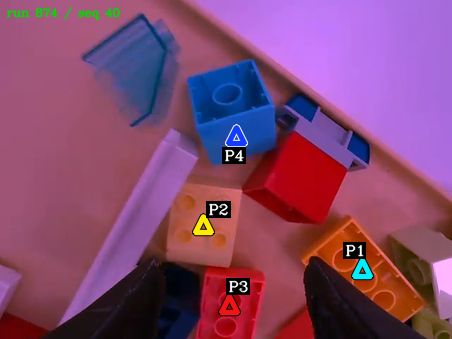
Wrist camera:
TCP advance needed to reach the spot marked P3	1.2 in
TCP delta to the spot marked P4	0.1 in right, 1.4 in up and 1.7 in forward
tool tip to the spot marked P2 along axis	1.4 in
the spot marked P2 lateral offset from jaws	0.5 in left
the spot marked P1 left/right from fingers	2.6 in right
